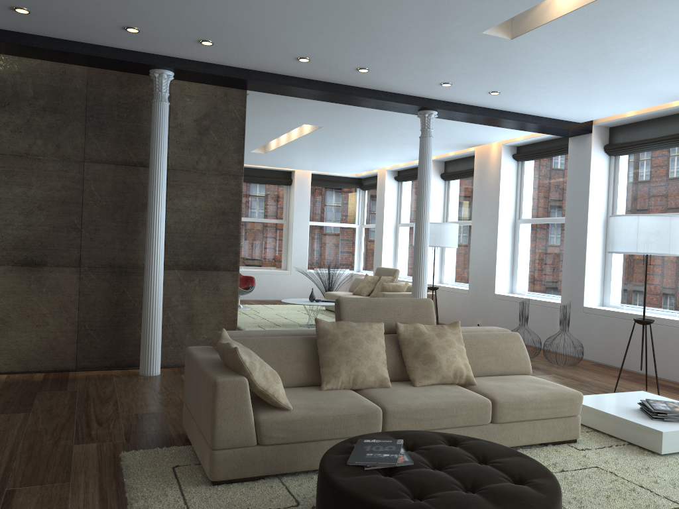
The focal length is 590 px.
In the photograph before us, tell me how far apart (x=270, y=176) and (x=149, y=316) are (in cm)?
835

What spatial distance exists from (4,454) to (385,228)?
9.92 meters

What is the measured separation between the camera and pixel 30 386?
5.02m

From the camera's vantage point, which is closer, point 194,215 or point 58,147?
point 58,147

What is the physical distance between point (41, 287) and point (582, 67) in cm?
532

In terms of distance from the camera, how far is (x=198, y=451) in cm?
336

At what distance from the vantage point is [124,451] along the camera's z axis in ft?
11.6

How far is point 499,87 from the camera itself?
19.7ft

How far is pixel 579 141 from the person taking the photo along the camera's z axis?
7.68m

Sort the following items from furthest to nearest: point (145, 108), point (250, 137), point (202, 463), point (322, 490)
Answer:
point (250, 137) → point (145, 108) → point (202, 463) → point (322, 490)

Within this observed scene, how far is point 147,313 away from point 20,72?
2.47 m

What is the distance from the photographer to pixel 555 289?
8.44 metres

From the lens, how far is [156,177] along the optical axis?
18.2ft

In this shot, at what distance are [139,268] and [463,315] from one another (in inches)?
230

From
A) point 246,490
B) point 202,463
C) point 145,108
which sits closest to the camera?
point 246,490

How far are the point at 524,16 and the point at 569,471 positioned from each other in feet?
10.7

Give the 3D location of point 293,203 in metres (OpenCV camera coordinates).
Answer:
(-1.06, -1.19, 13.56)

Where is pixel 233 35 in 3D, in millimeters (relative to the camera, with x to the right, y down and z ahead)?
(-866, -1794, 4815)

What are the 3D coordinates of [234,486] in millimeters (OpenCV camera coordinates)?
(-553, 1222, 3093)

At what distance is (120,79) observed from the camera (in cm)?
569

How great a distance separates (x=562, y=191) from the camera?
8.44 meters

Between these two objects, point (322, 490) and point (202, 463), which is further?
point (202, 463)

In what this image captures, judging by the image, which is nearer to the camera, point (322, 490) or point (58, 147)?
point (322, 490)
